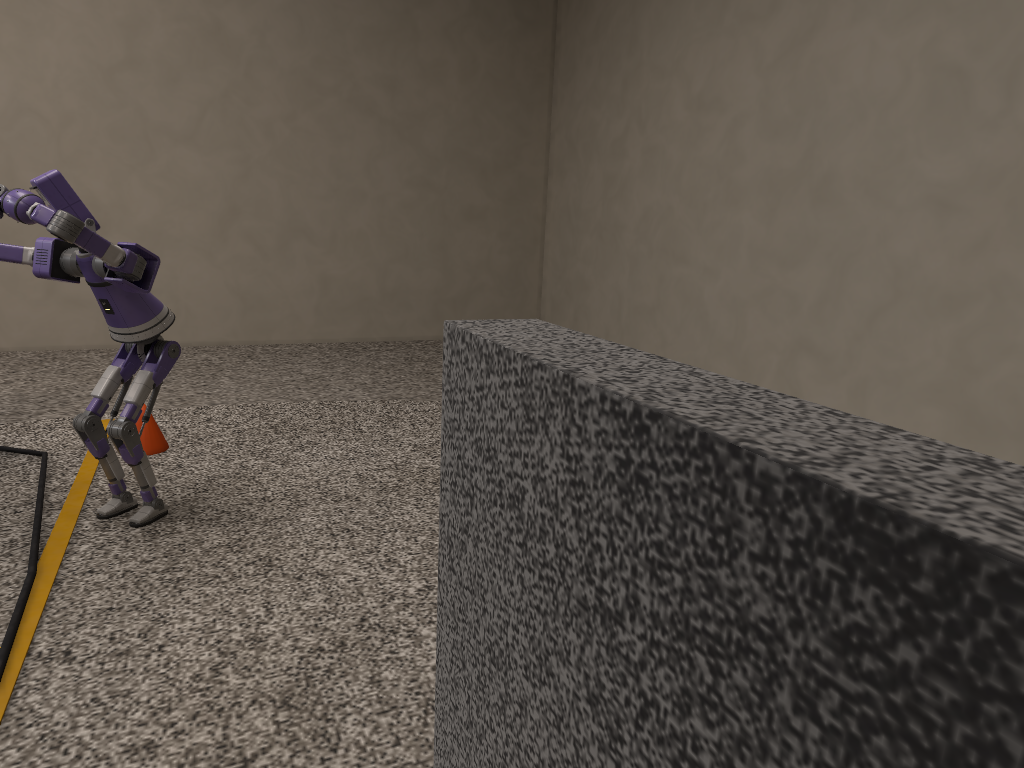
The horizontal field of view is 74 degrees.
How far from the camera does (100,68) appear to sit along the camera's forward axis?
20.737 ft

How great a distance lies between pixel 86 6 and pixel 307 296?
10.706 feet

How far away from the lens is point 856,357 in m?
4.616

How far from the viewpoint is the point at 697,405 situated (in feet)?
0.929

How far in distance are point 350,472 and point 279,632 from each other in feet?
5.039

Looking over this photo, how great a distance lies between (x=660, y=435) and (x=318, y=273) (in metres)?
7.721

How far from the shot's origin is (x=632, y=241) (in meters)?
6.902

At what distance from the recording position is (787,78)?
5.018 m

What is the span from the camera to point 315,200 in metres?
7.372

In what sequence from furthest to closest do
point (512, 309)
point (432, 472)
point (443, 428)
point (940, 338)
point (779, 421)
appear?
point (512, 309) > point (940, 338) > point (432, 472) > point (443, 428) > point (779, 421)

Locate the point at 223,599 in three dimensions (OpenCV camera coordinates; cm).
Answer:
(-105.8, 79.0, 246.9)

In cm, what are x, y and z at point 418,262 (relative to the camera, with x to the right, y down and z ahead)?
(-111.2, -144.5, 800.7)

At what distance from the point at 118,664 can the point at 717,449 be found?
7.900 ft

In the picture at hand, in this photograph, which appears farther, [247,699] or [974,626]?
[247,699]

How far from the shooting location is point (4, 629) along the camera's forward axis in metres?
2.234

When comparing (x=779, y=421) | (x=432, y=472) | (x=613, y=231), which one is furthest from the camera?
(x=613, y=231)

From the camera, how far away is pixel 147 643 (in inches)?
86.47

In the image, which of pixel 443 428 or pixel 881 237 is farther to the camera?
pixel 881 237

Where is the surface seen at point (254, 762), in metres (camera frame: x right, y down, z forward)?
(-0.664, 0.976, 1.737)

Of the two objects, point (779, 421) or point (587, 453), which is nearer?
point (779, 421)

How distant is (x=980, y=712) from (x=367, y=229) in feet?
26.019

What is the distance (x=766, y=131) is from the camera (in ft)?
17.150

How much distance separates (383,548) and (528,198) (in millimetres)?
6325
